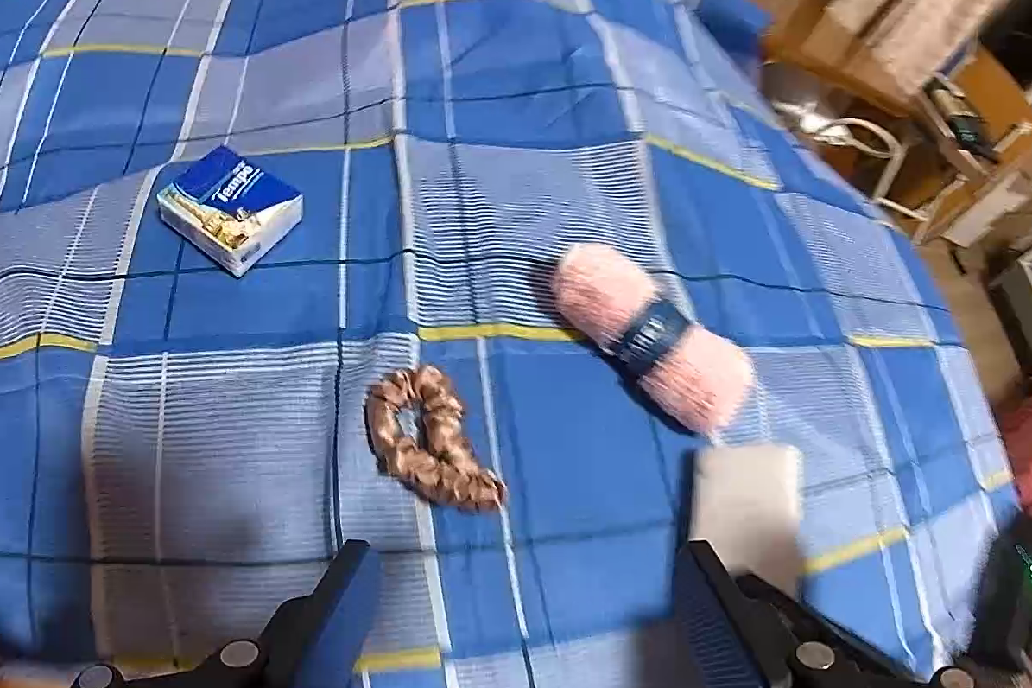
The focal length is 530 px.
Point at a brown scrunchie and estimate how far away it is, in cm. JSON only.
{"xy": [429, 436], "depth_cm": 23.7}
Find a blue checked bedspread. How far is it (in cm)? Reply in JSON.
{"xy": [555, 87], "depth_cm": 34.5}
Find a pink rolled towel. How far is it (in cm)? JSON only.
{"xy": [648, 338], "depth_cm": 26.8}
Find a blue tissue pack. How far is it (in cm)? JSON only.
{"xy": [231, 207], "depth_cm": 23.2}
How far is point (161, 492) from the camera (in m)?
0.196
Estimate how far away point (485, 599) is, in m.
0.227
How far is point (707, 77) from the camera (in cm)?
48.3
